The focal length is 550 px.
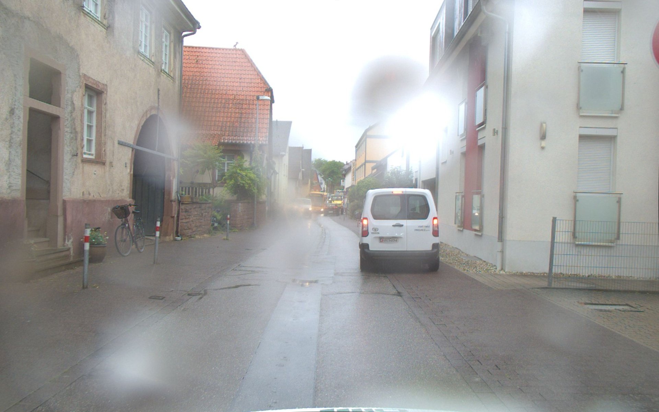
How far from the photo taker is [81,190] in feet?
37.4

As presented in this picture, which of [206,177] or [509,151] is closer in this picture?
[509,151]

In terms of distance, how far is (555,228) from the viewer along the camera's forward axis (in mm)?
12870

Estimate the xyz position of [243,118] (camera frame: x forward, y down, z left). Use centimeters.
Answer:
(3013, -438, 498)

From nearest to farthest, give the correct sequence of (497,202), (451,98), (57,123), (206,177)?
(57,123) → (497,202) → (451,98) → (206,177)

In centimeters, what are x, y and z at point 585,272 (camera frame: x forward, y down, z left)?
(1285, 154, -581)

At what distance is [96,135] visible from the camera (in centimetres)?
1262

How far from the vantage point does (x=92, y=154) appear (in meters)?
12.5

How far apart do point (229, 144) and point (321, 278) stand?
18437mm

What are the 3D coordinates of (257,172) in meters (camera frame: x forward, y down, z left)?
(27.75, -1.42, 3.87)

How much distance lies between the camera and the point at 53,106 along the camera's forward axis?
10.7m

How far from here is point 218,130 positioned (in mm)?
29360

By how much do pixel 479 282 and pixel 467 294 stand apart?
6.35 feet

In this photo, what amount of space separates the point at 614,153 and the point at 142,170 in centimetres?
1398

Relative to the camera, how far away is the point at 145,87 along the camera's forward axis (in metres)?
15.4

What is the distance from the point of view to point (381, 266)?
11.9 m

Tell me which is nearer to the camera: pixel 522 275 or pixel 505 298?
pixel 505 298

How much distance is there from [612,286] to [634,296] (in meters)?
0.68

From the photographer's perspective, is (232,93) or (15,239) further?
(232,93)

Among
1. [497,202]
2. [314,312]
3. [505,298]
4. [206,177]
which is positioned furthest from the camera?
[206,177]

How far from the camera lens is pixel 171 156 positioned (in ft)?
59.3

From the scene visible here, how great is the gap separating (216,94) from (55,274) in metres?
22.8

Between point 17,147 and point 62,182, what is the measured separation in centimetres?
161
